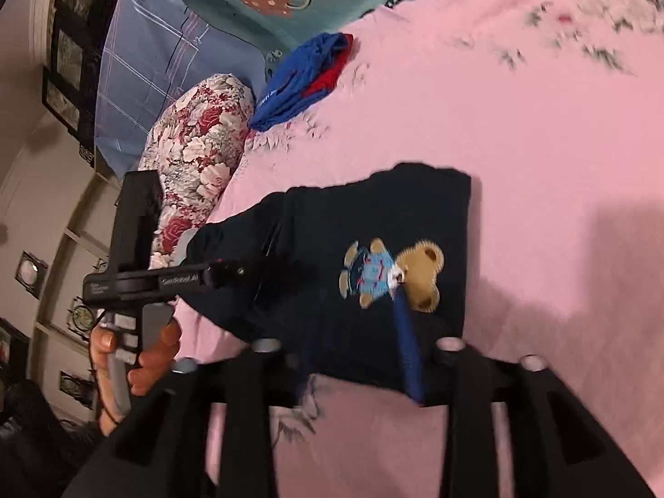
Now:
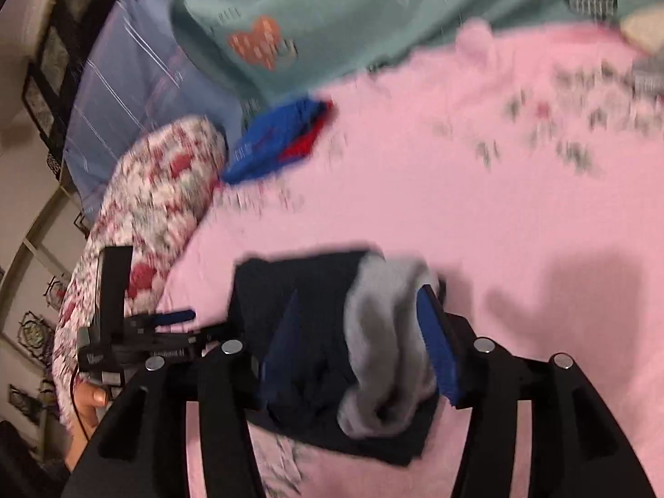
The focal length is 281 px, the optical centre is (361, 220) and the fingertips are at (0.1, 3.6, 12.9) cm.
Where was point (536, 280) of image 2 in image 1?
[575, 181]
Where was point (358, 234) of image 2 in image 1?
[386, 147]
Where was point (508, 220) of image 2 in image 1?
[541, 118]
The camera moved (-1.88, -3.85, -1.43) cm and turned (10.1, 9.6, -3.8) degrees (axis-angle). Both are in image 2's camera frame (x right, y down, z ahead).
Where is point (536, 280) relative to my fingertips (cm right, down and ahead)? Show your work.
Same point in image 1: (575, 181)
Lens distortion: too large to triangulate
Depth ≈ 18.4 cm
Right of the camera ≈ 13.6 cm
Down from the camera ≈ 4.7 cm
From the fingertips = (right, down, depth) - fingertips = (13.6, 4.7, 18.4) - (0.1, 3.6, 12.9) = (13.5, 1.1, 5.5) cm
Between the fingers? no
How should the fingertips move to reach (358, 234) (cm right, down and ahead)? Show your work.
Same point in image 1: (386, 147)
Lens distortion: small
Corrected for the turn = (386, 147) rotated by (-10.1, -9.6, 3.8) degrees = (342, 198)
Shift in y = 198 - 234 = -36 px
Pixels from centre = 198 - 220 = -22 px
Depth = (focal length · move down - pixels from centre · move ahead) / shift = (281 · (-3.85) - (-22) · (-1.43)) / (-36) = (-1081.85 - 31.46) / (-36) = -1113.31 / (-36) = 30.9 cm
Right of the camera = (x - centre x) · depth / focal length = (358 - 361) · 30.9 / 281 = -0.3 cm
Down from the camera = (y - centre y) · depth / focal length = (234 - 220) · 30.9 / 281 = 1.5 cm
From the fingertips = (right, down, depth) - fingertips = (-0.3, 1.5, 30.9) - (0.1, 3.6, 12.9) = (-0.4, -2.1, 18.0) cm
Between the fingers? no
